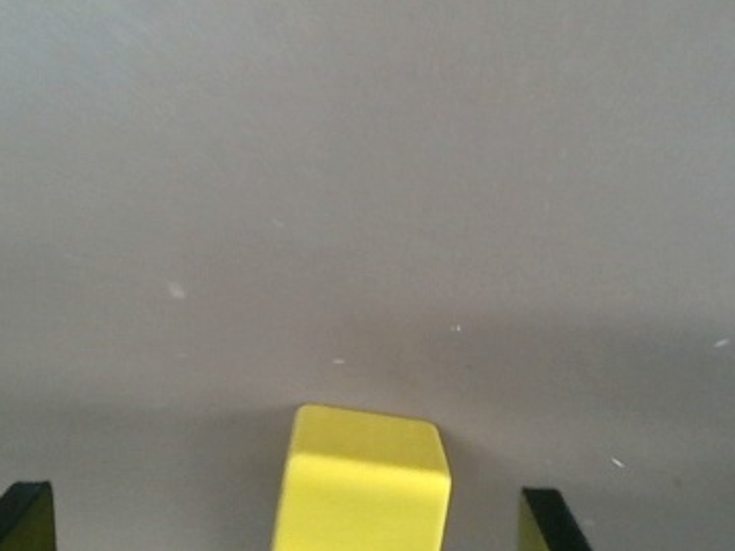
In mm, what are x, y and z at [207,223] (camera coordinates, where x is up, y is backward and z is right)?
(19, -277, -57)

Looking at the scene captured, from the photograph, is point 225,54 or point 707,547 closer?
point 225,54

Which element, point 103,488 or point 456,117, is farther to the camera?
point 103,488

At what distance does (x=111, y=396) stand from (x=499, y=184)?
0.521 ft

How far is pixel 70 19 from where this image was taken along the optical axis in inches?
10.49

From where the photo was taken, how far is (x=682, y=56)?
26.5cm

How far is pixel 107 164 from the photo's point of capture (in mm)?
274

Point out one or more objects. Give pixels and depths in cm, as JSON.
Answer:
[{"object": "yellow block", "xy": [360, 513], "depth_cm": 24.4}]

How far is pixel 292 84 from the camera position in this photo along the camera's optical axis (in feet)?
0.882

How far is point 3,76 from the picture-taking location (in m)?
0.270

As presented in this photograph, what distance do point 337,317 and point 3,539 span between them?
0.536 feet

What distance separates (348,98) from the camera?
0.884 feet

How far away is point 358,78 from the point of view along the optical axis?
0.268m

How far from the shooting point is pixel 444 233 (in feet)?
0.907

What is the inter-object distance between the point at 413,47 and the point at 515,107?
0.133 feet

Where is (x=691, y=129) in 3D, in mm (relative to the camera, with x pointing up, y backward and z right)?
(50, -269, 110)

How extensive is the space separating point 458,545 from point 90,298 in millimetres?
161
